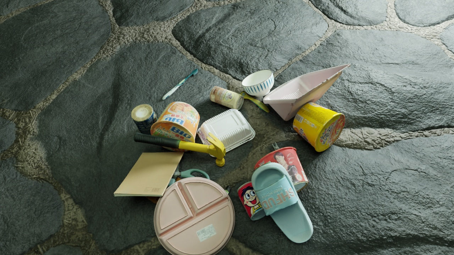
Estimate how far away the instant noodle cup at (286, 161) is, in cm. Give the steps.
Opposite edges: (260, 158), (308, 183)
True size ≈ 15.5 cm
Size in the image = √((308 - 260)² + (183 - 158)²) = 54 px
Focal length ≈ 330 px
Distance from the camera = focal length · true size / size in the image = 330 · 15.5 / 54 = 94.7 cm
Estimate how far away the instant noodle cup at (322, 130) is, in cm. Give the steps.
Opposite edges: (301, 107), (336, 140)
True size ≈ 15.2 cm
Size in the image = √((336 - 301)² + (140 - 107)²) = 48 px
Distance from the camera = focal length · true size / size in the image = 330 · 15.2 / 48 = 104.5 cm
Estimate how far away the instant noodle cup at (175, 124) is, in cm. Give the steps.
Opposite edges: (151, 126), (196, 134)
True size ≈ 15.2 cm
Size in the image = √((196 - 151)² + (134 - 126)²) = 46 px
Distance from the camera = focal length · true size / size in the image = 330 · 15.2 / 46 = 109.0 cm
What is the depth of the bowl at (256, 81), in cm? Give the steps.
Opposite edges: (241, 82), (274, 82)
True size ≈ 11.7 cm
Size in the image = 274 - 241 = 33 px
Distance from the camera = focal length · true size / size in the image = 330 · 11.7 / 33 = 117.0 cm
